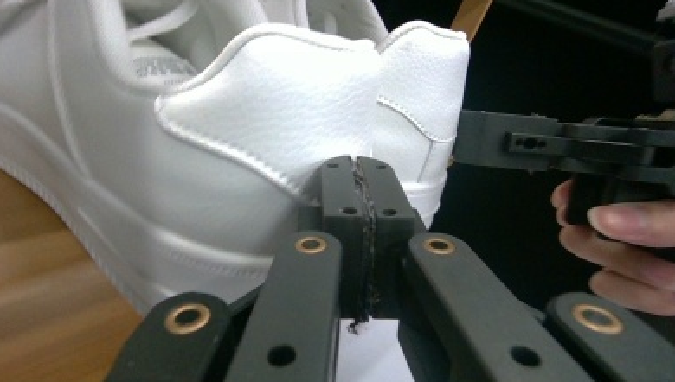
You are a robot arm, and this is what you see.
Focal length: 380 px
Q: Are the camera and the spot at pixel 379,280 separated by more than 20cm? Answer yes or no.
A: no
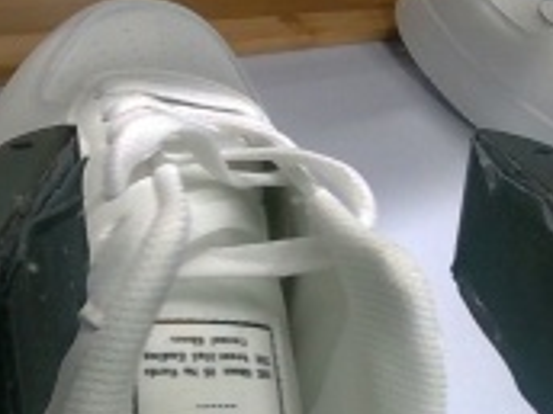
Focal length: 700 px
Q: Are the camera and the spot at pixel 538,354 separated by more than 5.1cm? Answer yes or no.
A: yes
